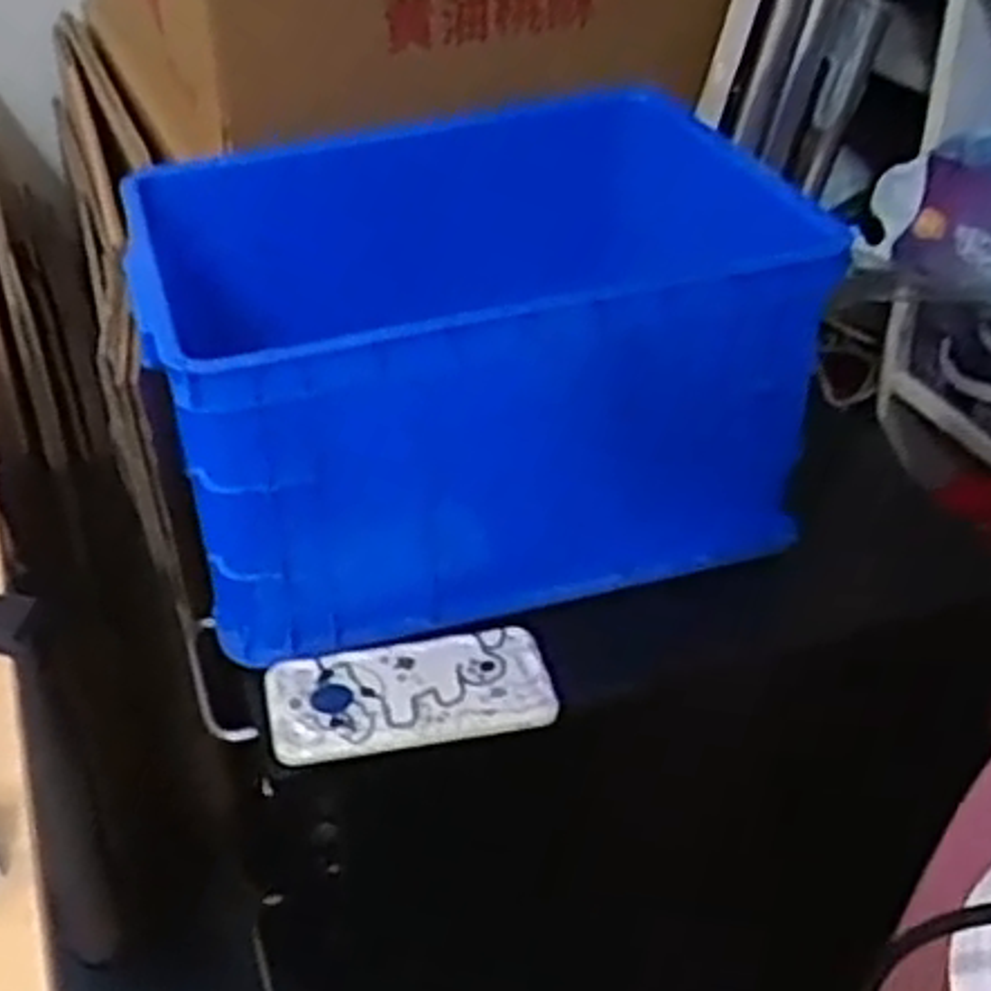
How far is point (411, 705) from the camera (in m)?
0.765
